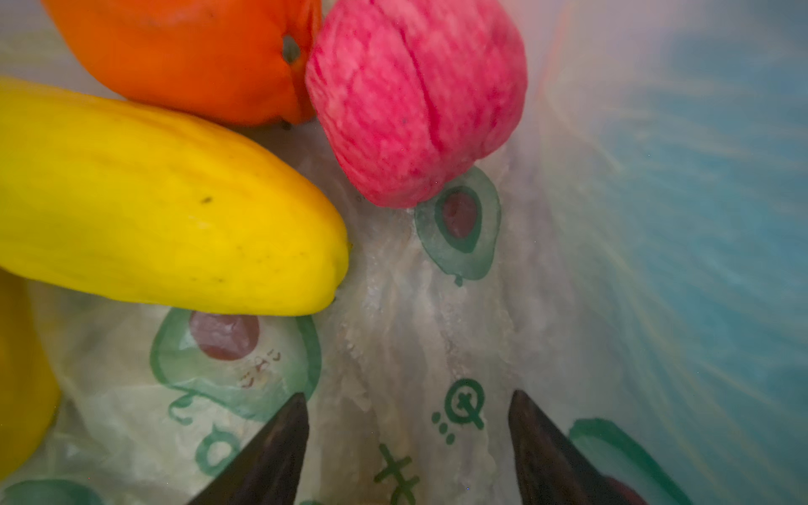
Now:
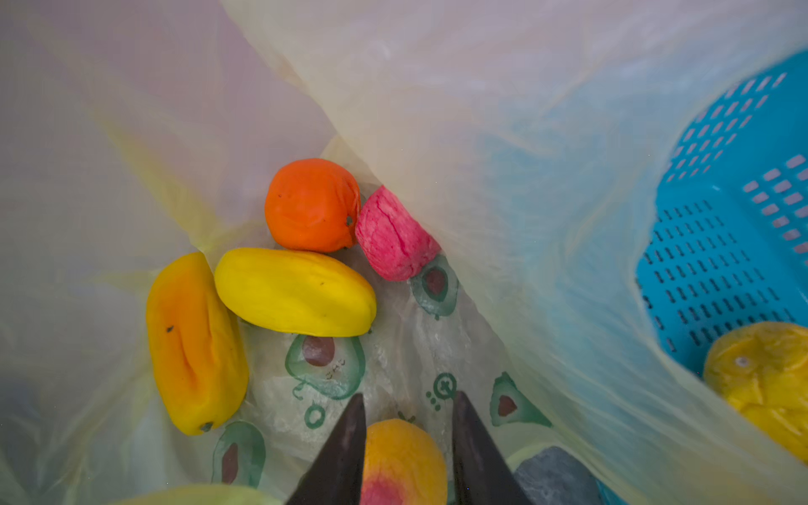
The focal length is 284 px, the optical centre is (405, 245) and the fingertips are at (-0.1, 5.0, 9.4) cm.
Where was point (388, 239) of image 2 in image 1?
[397, 96]
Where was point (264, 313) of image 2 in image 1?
[48, 261]
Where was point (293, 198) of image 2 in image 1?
out of view
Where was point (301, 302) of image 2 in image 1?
[151, 243]
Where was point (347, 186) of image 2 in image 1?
out of view
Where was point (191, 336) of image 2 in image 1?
out of view
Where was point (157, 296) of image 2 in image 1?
out of view
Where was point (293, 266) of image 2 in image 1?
[119, 145]
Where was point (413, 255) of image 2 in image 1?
[452, 154]
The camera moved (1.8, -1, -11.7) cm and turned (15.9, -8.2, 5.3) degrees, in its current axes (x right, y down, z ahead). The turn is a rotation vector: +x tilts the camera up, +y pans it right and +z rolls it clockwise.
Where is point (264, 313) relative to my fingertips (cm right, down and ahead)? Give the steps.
In image 1: (48, 261)
Lens distortion: small
With the camera's turn undone = (48, 261) rotated by (-15.9, 8.2, -5.3) degrees = (125, 364)
Parallax in x = 125 - 264 = -139 px
Pixels from centre = 125 - 405 = -280 px
Depth = (focal length · move right - pixels from centre · move ahead) / parallax = (284 · 1.8 - (-280) · (-11.7)) / (-139) = (511.2 - 3276) / (-139) = -2764.8 / (-139) = 19.9 cm
Right of the camera ≈ -9.9 cm
Down from the camera ≈ 4.5 cm
From the fingertips = (right, down, depth) - fingertips = (-9.9, 4.5, 19.9) - (-0.1, 5.0, 9.4) = (-9.8, -0.5, 10.5) cm
Between the fingers? no
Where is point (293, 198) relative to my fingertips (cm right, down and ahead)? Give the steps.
In image 1: out of view, so can't triangulate
Estimated depth ≈ 20.9 cm
Right of the camera ≈ -8.3 cm
Down from the camera ≈ -3.3 cm
From the fingertips = (right, down, depth) - fingertips = (-8.3, -3.3, 20.9) - (-0.1, 5.0, 9.4) = (-8.2, -8.3, 11.5) cm
Between the fingers? no
